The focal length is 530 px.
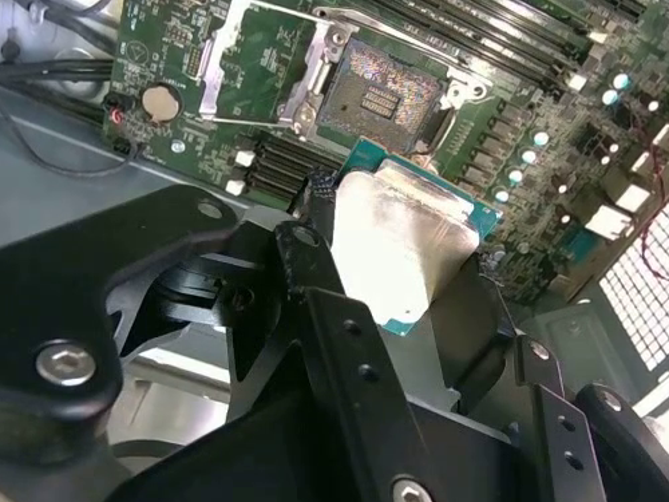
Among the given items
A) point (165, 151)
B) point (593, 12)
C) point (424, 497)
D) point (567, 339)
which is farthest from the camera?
point (165, 151)

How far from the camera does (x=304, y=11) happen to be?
0.912 ft

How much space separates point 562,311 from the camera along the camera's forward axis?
313 mm

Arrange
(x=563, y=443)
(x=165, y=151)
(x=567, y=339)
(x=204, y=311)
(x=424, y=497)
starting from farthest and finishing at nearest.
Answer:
(x=165, y=151) → (x=567, y=339) → (x=204, y=311) → (x=563, y=443) → (x=424, y=497)

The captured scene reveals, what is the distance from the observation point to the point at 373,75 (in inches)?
11.41

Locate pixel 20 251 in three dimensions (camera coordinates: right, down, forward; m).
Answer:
(-0.043, 0.000, 0.075)

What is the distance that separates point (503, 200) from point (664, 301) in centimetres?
10.5

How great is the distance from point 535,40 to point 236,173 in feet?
0.59

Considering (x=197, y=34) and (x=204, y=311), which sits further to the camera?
(x=197, y=34)

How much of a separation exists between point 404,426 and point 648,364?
243 mm

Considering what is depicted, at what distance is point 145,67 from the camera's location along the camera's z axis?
11.79 inches

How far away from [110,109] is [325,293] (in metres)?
0.25

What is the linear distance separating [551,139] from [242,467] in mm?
293

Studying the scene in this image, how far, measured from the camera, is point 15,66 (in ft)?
1.01

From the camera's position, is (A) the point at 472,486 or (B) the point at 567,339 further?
(B) the point at 567,339

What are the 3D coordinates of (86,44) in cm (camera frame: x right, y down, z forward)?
(-14.1, -11.7, 31.1)

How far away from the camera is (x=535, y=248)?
0.35 metres

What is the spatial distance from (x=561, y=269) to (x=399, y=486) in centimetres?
31.0

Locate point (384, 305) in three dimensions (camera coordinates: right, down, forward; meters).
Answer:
(0.014, 0.016, 0.150)

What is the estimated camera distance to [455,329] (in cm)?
13.5

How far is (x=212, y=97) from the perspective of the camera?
26.1 centimetres

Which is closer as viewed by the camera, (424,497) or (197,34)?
(424,497)

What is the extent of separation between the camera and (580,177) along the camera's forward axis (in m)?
0.32
